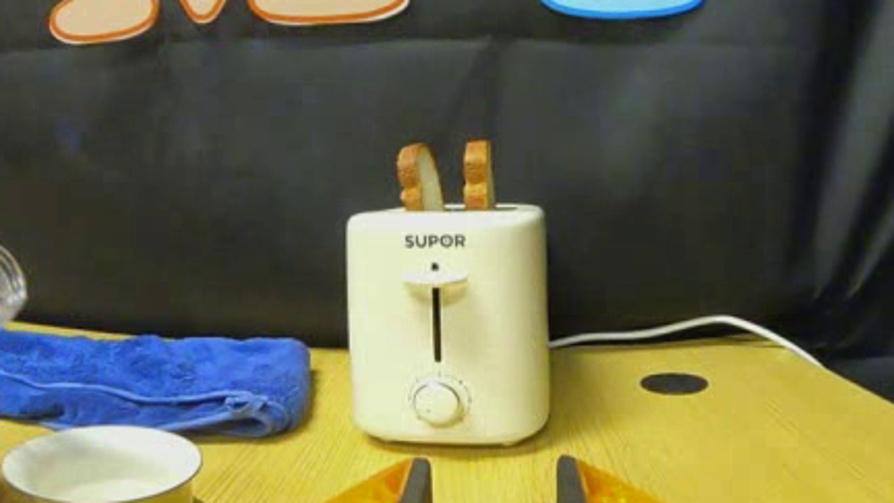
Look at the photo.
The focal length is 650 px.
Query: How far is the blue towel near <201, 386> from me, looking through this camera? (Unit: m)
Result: 0.41
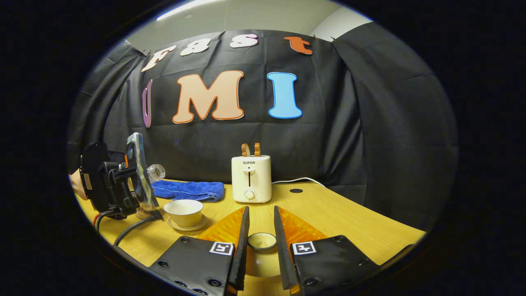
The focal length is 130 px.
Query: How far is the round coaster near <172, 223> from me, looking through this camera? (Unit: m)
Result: 0.19
